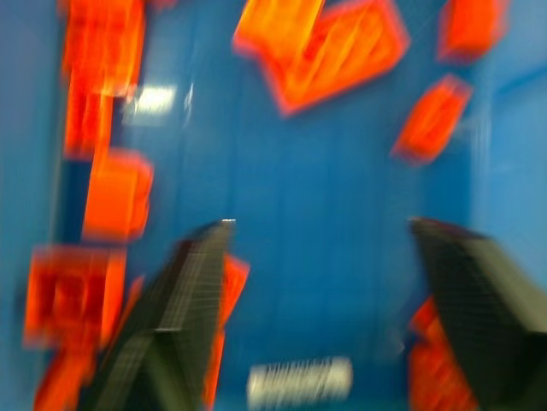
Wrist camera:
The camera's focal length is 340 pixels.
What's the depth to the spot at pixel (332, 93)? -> Depth: 16.7 cm.
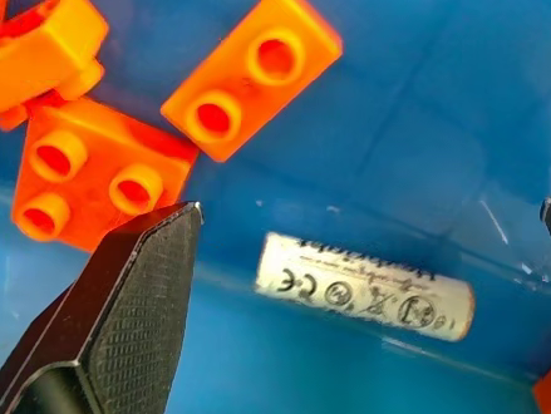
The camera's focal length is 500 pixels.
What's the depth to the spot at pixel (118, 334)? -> Depth: 6.5 cm.
